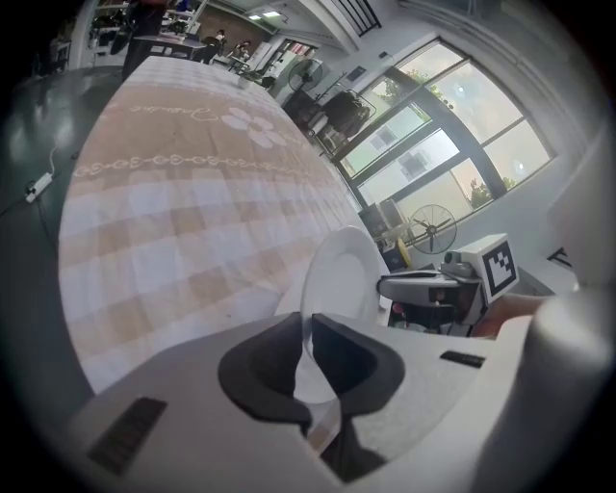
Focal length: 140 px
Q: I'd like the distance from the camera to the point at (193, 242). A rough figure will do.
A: 12cm
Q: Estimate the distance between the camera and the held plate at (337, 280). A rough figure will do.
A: 14cm
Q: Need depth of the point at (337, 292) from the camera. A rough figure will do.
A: 14cm
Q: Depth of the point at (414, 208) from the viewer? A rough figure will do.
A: 242cm
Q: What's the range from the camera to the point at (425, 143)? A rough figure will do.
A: 200cm
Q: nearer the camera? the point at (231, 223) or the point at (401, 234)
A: The point at (231, 223)
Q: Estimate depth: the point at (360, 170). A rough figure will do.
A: 297cm
